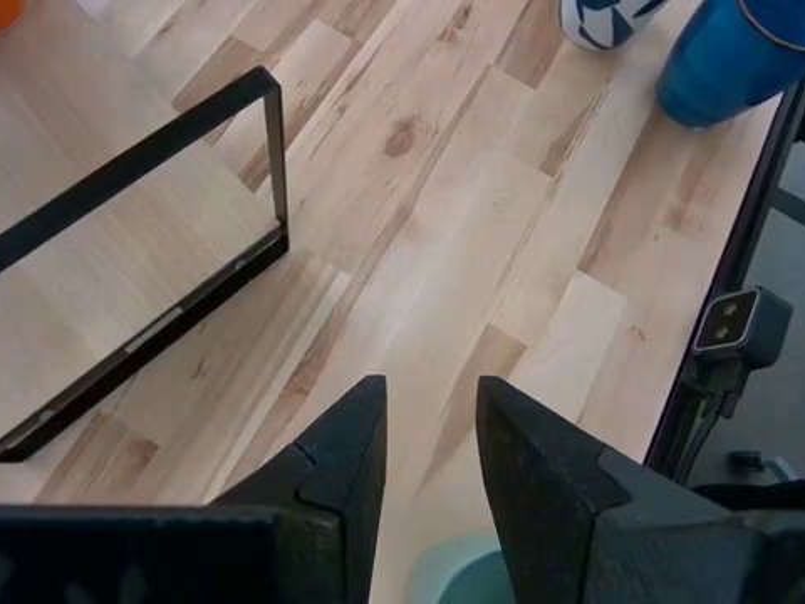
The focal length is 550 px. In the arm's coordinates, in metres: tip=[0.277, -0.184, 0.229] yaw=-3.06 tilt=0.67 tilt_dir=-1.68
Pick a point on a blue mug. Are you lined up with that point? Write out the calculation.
Blue mug: at (752, 44)
Where the gripper would land if lowered vertically: (349, 455)
Gap right in the picture ≈ 0.244 m
Gap up in the picture ≈ 0.248 m
Picture right, in the arm's axes = (cos(yaw), sin(yaw)) = (cos(-3.06), sin(-3.06)) = (-0.997, -0.082)
Picture up, in the arm's axes = (-sin(yaw), cos(yaw)) = (0.082, -0.997)
Move = gap right × picture right + gap up × picture up = 0.244 × (-0.997, -0.082) + 0.248 × (0.082, -0.997) = (-0.223, -0.267) m
New position = tip + move = (0.277, -0.184) + (-0.223, -0.267) = (0.054, -0.451) m
Distance to move = √((-0.223)² + (-0.267)²) = 0.348 m
Lined up (within 0.02 m)? 0.348 ≥ 0.02, so no
